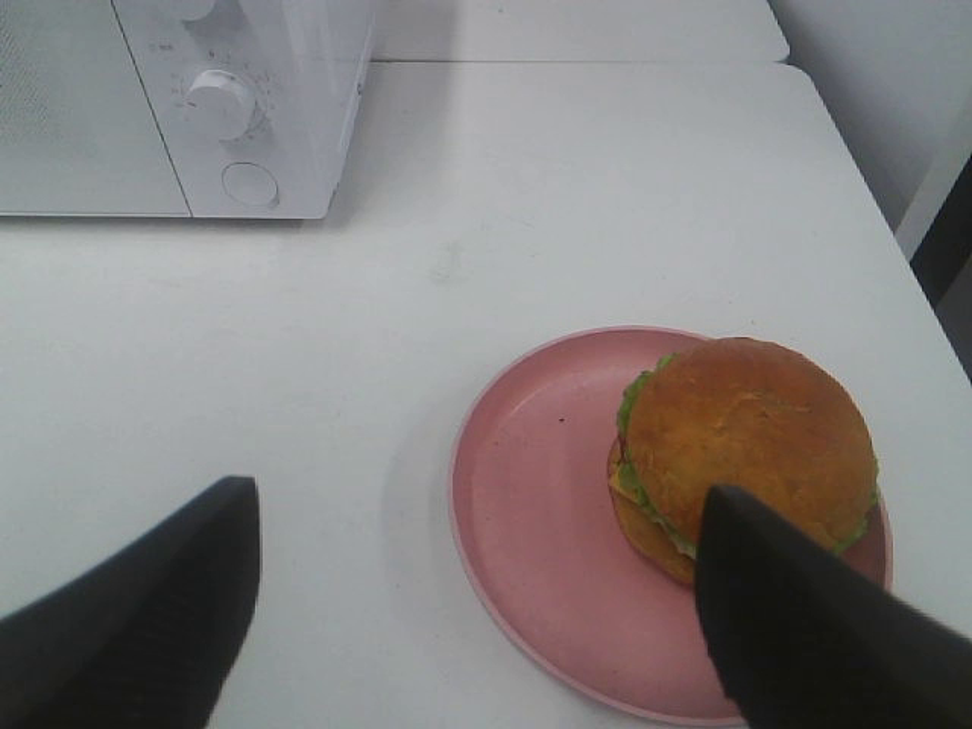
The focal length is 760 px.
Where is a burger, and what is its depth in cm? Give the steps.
Position in the image: (744, 454)
Endpoints: (609, 482), (866, 427)
Span in pixels = sqrt((866 - 609)^2 + (482 - 427)^2) = 263 px
Real span ≈ 11.1 cm
Distance from the camera = focal length * real span / span in pixels = 760 * 11.1 / 263 = 32.1 cm
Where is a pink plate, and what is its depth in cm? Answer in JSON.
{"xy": [533, 515], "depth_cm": 37.9}
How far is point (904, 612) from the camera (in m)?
0.09
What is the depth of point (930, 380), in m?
0.44
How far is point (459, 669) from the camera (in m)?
0.34
